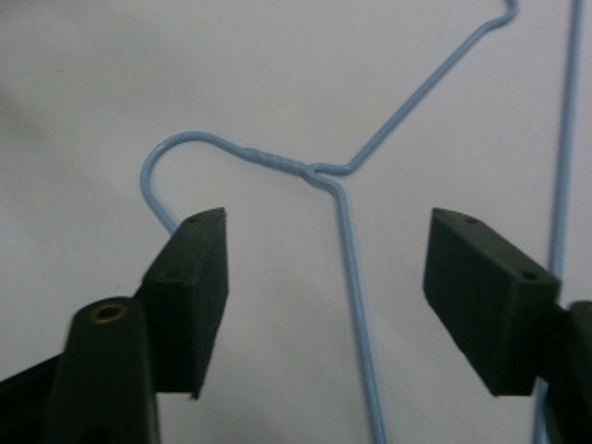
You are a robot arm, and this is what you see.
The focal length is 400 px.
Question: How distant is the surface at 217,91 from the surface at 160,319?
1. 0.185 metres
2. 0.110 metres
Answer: 1

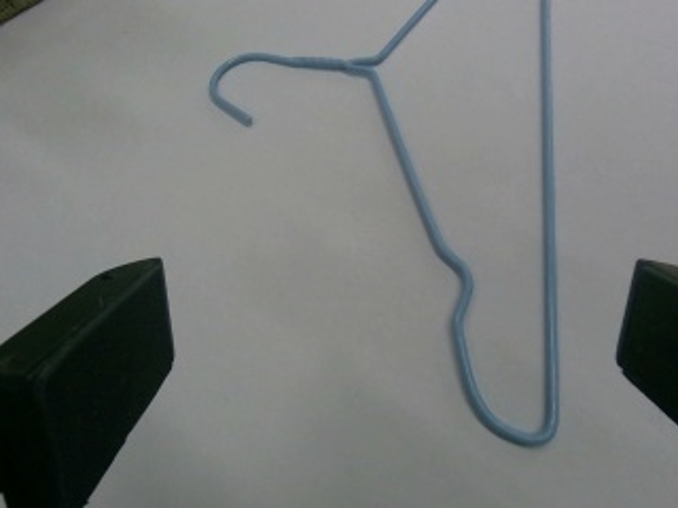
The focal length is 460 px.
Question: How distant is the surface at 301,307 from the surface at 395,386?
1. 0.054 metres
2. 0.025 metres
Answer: 1

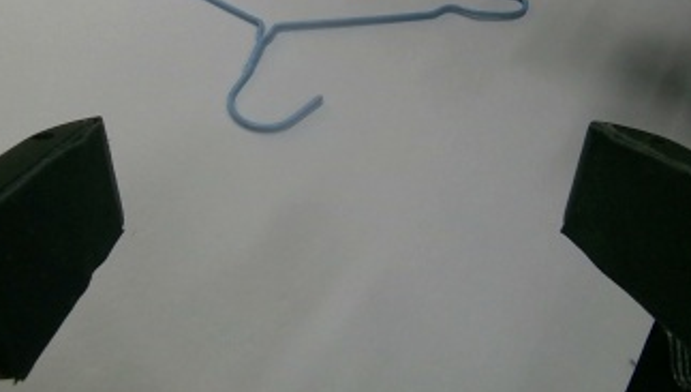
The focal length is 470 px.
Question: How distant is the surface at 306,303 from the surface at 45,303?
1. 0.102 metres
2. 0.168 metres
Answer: 2

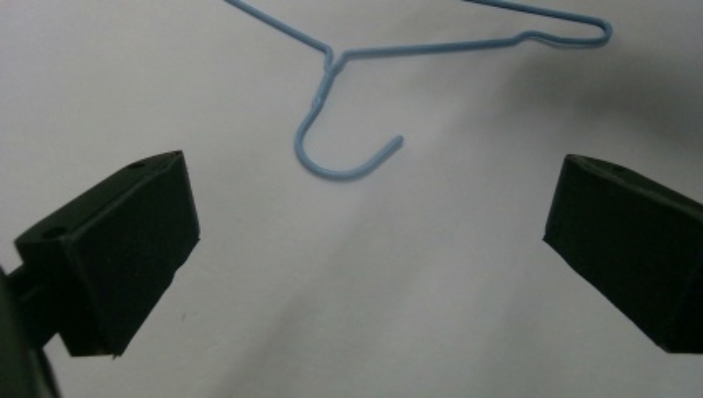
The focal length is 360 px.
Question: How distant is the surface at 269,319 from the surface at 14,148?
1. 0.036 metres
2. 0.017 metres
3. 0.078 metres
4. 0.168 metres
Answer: 4

